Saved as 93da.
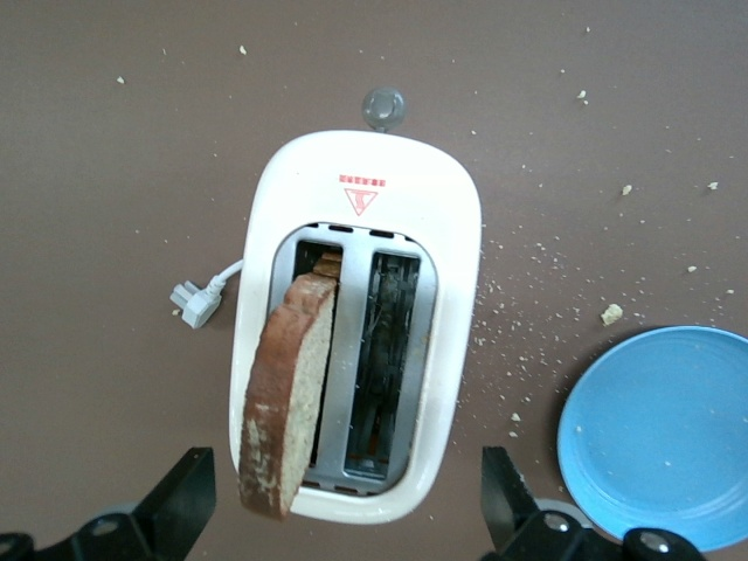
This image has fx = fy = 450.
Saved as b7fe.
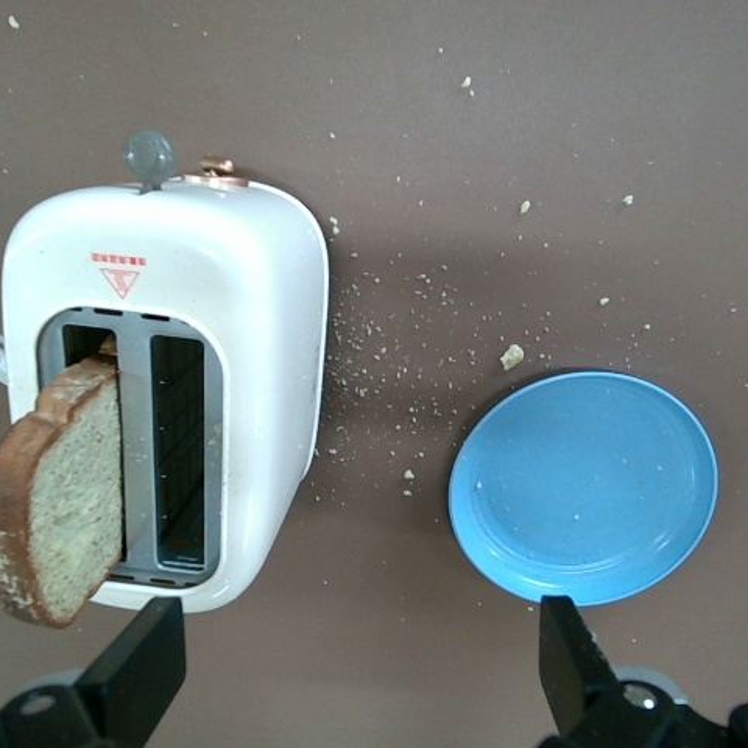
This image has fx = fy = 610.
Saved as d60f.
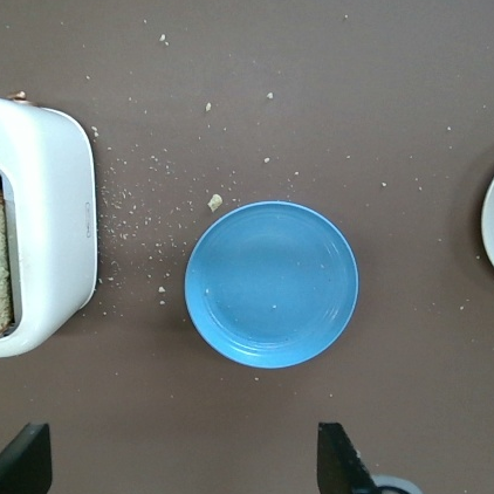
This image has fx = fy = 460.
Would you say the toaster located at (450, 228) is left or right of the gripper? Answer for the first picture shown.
right
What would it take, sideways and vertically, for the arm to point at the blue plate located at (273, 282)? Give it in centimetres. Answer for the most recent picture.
7.9 centimeters right / 0.4 centimeters up
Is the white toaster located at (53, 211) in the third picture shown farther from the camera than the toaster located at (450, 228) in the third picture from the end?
yep
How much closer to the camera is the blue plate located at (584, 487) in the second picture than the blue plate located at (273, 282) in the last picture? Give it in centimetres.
7.1 centimeters
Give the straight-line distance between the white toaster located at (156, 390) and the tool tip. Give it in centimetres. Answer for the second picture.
~17.6 centimeters
